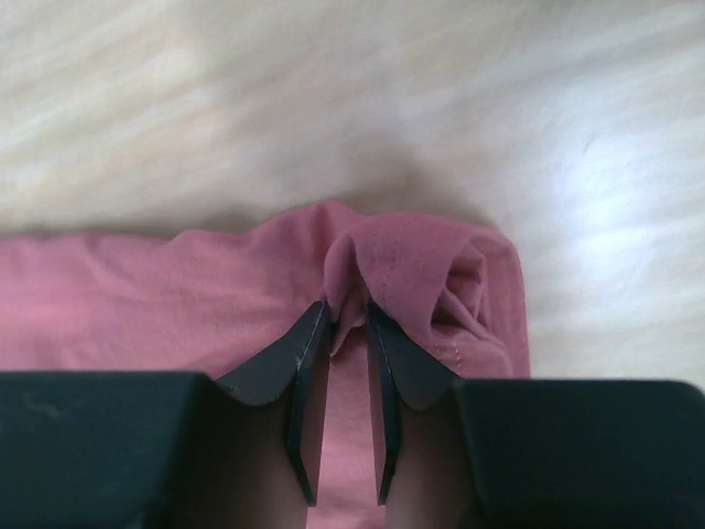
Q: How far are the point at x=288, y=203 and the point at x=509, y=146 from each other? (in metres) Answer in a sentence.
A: The point at x=288, y=203 and the point at x=509, y=146 sit about 0.073 metres from each other.
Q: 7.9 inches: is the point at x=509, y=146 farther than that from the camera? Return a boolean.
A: False
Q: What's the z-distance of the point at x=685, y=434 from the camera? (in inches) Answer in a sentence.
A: In this image, the depth of the point at x=685, y=434 is roughly 1.3 inches.
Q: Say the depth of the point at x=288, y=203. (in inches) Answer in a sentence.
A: The point at x=288, y=203 is at a depth of 5.8 inches.
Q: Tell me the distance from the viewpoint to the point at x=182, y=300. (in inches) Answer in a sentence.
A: The point at x=182, y=300 lies at roughly 6.4 inches from the camera.
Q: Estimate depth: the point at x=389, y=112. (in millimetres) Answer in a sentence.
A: Along the camera's viewing axis, the point at x=389, y=112 is 132 millimetres out.
